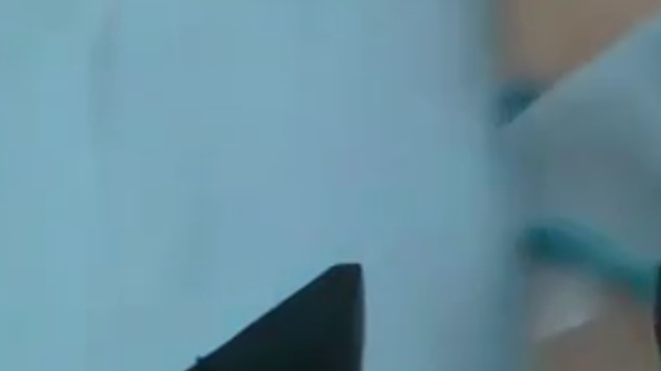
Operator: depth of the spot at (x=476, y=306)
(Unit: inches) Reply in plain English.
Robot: Roughly 6.6 inches.
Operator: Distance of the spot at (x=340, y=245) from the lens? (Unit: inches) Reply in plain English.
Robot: 7.2 inches from the camera.
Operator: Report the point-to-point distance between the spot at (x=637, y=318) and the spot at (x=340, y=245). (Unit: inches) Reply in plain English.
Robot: They're about 2.7 inches apart.
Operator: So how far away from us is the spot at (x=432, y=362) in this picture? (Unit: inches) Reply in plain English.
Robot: Depth: 6.6 inches.
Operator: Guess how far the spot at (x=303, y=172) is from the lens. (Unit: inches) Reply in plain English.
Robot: About 7.5 inches from the camera.
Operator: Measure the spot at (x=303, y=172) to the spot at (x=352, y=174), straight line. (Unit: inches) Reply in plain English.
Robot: Around 0.5 inches, point to point.
